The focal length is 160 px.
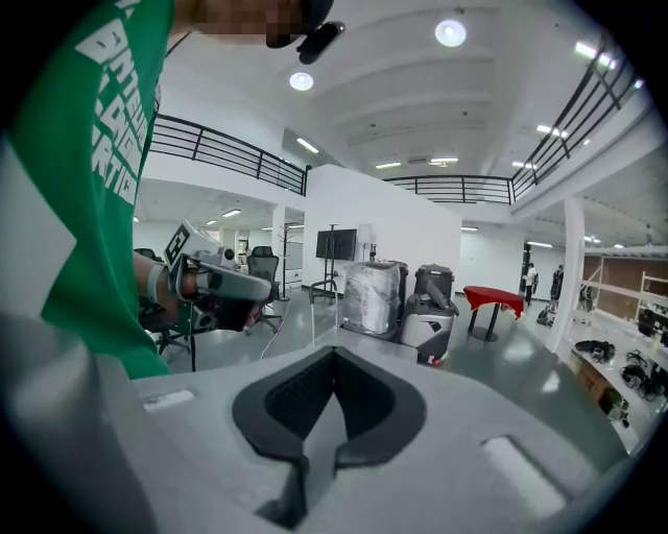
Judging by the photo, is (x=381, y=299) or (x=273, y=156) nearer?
(x=381, y=299)

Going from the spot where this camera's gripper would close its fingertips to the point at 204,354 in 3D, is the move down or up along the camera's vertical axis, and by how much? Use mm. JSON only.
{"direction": "down", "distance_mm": 894}

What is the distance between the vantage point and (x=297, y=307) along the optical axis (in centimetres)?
308.2

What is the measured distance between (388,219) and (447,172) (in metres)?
5.57

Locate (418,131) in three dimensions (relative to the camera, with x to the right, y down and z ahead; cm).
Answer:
(298.5, -500.5, 428.1)

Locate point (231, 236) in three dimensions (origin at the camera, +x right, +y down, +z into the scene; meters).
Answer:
(-5.222, -1.655, 6.982)

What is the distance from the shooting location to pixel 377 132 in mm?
4854

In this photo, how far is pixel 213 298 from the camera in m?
0.18

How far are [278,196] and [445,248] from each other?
3.85m

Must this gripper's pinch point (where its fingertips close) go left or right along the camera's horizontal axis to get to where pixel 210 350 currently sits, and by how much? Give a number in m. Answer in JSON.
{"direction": "left", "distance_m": 1.426}

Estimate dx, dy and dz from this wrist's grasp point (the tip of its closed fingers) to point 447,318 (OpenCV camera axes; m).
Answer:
(1.123, 0.442, 1.253)

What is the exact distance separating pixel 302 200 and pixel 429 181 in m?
3.75

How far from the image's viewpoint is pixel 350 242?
3272 mm

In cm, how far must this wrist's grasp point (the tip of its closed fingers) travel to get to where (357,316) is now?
190.6

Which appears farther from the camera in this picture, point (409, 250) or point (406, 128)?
point (406, 128)

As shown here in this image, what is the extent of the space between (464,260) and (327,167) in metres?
5.13

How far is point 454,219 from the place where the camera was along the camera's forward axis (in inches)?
97.10

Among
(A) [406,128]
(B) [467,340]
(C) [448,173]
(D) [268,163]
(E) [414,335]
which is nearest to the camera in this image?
(E) [414,335]

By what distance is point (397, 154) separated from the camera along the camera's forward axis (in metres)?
6.04

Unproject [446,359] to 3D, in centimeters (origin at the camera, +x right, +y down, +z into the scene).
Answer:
(133.4, 109.0, 153.2)

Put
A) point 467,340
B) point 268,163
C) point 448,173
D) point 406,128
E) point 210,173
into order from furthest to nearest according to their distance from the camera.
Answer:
point 448,173 → point 406,128 → point 268,163 → point 210,173 → point 467,340

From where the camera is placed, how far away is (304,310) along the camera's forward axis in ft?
9.73

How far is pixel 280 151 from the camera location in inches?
139.67

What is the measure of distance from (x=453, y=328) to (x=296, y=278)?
4.32 metres

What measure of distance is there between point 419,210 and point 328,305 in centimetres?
268.2

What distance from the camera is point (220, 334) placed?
177.7 cm

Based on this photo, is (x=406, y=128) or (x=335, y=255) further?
(x=406, y=128)
